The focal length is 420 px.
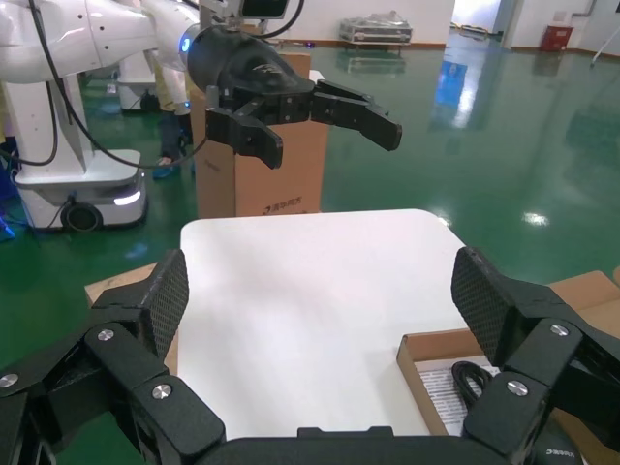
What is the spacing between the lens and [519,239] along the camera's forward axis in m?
2.165

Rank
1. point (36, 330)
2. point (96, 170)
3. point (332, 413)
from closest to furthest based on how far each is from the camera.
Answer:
point (332, 413) < point (36, 330) < point (96, 170)

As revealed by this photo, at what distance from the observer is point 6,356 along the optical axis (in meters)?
1.450

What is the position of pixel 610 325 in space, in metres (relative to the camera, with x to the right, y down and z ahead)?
(0.426, 0.131, 0.605)

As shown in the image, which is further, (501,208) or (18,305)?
(501,208)

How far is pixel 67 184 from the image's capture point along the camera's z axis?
2.038 meters

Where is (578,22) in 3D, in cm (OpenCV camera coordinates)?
(353.6, -276.3, 565.0)

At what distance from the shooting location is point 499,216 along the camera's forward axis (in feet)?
7.678

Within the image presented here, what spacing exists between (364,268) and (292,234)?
0.182 meters

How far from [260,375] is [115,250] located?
165.3 centimetres

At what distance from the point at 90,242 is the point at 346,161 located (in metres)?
1.686

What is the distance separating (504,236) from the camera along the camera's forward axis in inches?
86.09

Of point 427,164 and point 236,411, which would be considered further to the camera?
point 427,164

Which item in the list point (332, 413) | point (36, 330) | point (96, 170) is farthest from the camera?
point (96, 170)

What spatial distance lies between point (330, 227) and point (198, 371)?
43.0cm

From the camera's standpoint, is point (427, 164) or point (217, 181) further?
point (427, 164)

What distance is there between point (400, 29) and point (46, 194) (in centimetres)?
469.7

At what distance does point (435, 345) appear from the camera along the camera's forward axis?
24.33 inches

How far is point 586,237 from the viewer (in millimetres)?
2176

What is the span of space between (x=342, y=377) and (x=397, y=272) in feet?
0.854

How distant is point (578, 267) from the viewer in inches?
77.67

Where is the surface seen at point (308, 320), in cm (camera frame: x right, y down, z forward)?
(-0.3, 14.3, 68.6)

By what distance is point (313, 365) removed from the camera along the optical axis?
1.998 feet
